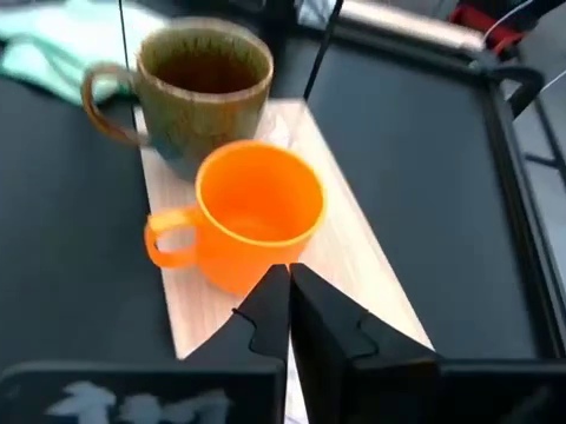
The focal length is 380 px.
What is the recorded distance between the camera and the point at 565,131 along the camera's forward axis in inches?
99.64

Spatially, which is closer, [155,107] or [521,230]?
[155,107]

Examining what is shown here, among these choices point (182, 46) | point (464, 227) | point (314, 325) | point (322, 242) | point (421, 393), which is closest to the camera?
point (421, 393)

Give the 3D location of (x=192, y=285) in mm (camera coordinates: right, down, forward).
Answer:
(-72, 58, 296)

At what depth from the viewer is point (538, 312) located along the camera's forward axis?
42.4cm

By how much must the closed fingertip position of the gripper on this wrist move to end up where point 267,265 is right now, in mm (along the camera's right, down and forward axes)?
(-11, 15, 135)

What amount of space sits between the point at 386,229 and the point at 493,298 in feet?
0.43

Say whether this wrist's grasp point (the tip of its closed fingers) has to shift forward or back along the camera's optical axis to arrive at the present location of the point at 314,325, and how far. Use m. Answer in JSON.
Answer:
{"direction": "back", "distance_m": 0.034}

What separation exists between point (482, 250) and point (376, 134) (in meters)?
0.20

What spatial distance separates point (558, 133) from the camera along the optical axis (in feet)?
8.19

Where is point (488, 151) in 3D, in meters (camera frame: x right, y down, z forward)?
(0.294, -0.087, 0.574)

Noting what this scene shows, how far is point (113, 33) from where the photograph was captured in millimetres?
481

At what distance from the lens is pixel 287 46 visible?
0.61 metres

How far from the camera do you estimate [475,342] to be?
384 mm

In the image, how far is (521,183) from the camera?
0.53 metres

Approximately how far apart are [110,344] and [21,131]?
265 mm

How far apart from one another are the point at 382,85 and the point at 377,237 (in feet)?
0.96

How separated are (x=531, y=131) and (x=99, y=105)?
267.2 centimetres

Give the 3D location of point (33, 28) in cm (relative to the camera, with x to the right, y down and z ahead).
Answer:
(-31.2, -23.0, 44.6)

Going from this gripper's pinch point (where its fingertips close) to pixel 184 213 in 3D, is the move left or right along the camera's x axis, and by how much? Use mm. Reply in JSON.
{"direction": "left", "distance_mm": 64}

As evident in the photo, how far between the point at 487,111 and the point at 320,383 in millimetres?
670

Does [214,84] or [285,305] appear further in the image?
[214,84]

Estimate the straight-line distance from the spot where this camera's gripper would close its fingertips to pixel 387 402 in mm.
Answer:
64

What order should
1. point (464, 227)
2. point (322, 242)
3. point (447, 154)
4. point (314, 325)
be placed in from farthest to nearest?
1. point (447, 154)
2. point (464, 227)
3. point (322, 242)
4. point (314, 325)

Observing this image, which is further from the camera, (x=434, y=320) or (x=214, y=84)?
(x=434, y=320)

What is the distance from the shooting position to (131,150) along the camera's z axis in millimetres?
414

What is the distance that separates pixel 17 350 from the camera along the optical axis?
0.898ft
